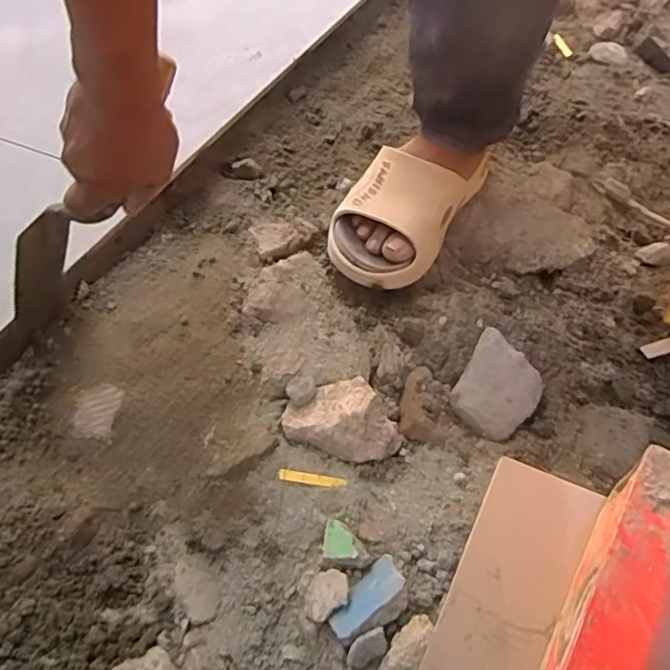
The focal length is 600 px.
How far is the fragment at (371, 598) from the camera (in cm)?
41.1
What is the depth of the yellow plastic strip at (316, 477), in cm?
48.6
